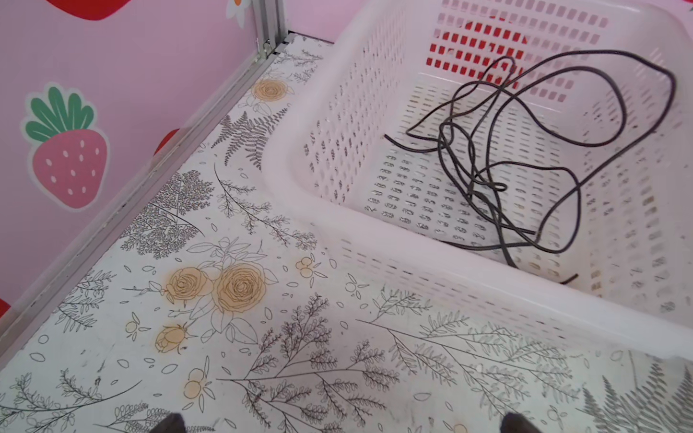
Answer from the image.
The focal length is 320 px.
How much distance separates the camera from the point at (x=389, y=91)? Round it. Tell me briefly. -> Depth: 35 centimetres.
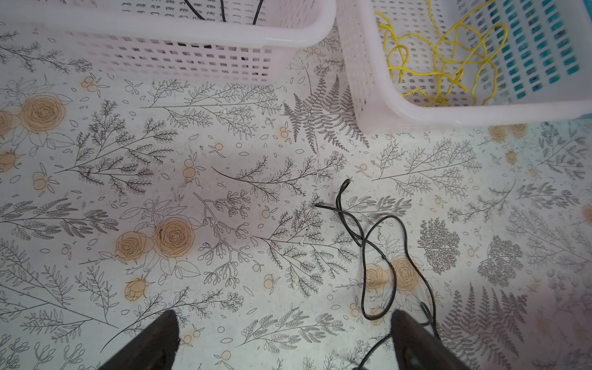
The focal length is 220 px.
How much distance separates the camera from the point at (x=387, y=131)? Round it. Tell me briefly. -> Depth: 28 centimetres.
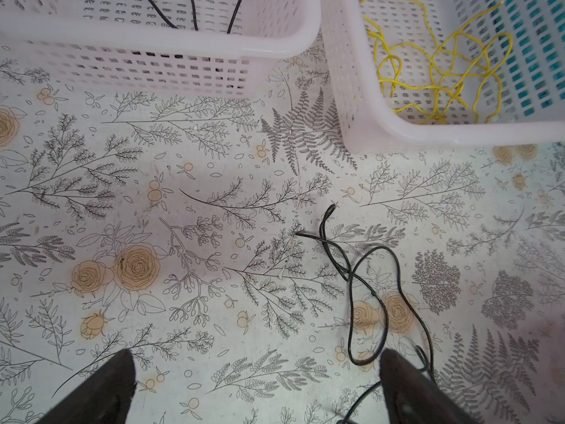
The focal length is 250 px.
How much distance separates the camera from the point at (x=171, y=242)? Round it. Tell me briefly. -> Depth: 23 centimetres.
